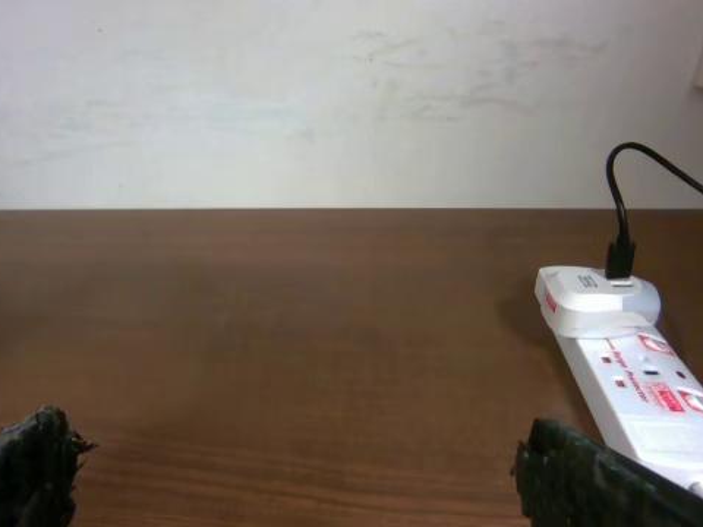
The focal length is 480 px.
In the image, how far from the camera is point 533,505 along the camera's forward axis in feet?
0.320

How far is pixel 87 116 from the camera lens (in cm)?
58.2

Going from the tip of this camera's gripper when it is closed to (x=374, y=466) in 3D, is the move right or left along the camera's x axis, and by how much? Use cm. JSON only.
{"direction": "right", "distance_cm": 2.3}

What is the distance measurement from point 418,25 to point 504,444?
43.6 centimetres

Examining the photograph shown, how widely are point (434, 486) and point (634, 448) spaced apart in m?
0.110

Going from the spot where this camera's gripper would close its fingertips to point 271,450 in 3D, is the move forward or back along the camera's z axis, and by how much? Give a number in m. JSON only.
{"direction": "forward", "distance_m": 0.202}

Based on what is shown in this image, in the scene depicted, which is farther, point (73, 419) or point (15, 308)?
point (15, 308)

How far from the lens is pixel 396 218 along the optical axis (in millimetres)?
601

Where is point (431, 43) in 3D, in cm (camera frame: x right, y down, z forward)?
(8.7, -24.5, 53.6)

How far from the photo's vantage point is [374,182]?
0.613m

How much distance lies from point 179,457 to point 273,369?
95mm

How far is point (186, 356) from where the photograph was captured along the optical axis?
1.228 ft

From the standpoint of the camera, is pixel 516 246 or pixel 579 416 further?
pixel 516 246

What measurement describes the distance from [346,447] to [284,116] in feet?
1.356

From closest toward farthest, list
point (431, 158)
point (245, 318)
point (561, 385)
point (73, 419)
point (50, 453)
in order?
1. point (50, 453)
2. point (73, 419)
3. point (561, 385)
4. point (245, 318)
5. point (431, 158)

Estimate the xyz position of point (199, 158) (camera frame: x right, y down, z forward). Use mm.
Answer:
(-199, -137, 605)

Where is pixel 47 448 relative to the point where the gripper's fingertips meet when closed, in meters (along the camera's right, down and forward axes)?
(-0.045, -0.001, -0.014)

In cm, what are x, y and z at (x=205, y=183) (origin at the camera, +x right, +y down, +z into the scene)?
(-19.6, -10.7, 62.2)

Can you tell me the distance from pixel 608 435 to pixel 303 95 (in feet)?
1.495

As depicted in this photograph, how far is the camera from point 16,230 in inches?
23.36

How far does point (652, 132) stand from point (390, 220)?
0.310 metres

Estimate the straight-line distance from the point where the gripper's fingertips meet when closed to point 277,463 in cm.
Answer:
21.6

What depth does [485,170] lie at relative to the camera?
1.974ft

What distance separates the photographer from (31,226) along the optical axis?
1.991 ft

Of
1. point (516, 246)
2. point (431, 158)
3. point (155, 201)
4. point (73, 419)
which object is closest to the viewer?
point (73, 419)

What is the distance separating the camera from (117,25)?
53.1cm

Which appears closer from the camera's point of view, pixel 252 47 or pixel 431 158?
pixel 252 47
